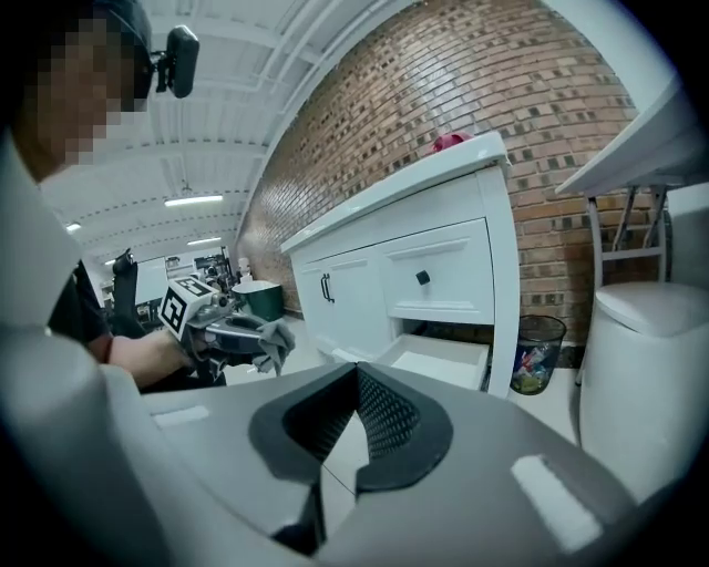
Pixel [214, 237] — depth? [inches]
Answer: 174.0 inches
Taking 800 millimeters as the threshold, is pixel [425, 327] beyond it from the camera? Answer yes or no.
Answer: no
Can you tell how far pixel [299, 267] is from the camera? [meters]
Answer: 0.868 meters
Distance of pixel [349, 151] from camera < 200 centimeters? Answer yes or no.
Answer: yes
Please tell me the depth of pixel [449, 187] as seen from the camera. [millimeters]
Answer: 294 millimeters
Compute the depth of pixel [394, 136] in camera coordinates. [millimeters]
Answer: 764 millimeters
